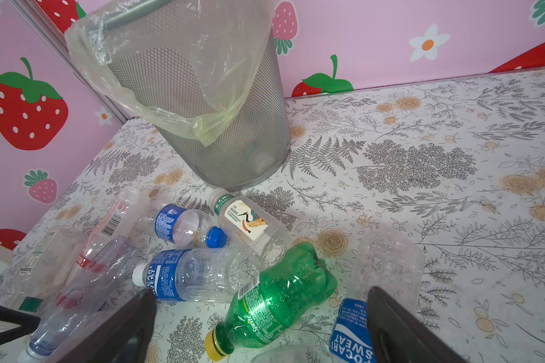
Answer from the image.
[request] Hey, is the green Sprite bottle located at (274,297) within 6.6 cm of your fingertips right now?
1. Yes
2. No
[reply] 2. No
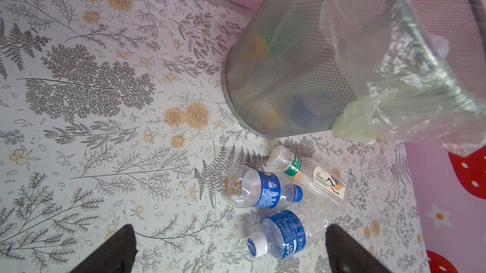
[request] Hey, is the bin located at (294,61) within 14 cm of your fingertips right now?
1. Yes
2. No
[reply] 2. No
